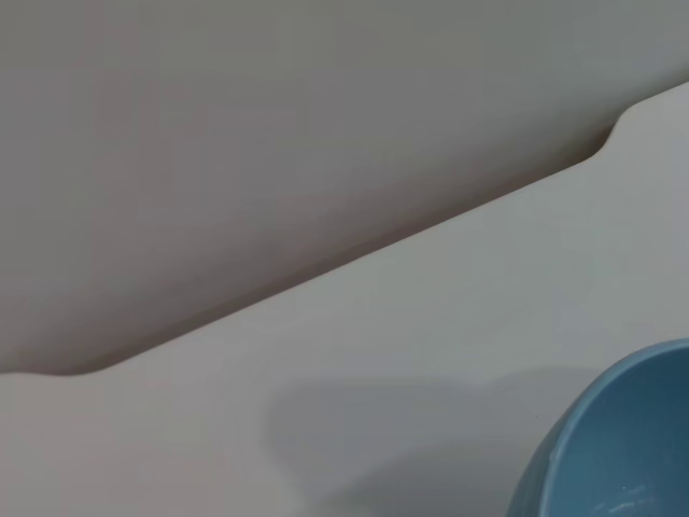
<question>Estimate depth: point [314, 195]. Use cm. Roughly is fine.</question>
<answer>Around 36 centimetres.</answer>
<question>What's the z-distance of point [240, 158] from the camera in cm? Roughly is fine.</question>
<answer>Around 32 centimetres.</answer>
<question>Find which of point [86, 497] and point [40, 66] lies farther from the camera.</question>
<answer>Point [86, 497].</answer>
<question>Point [459, 444] — depth in cm? Roughly is fine.</question>
<answer>Around 30 centimetres.</answer>
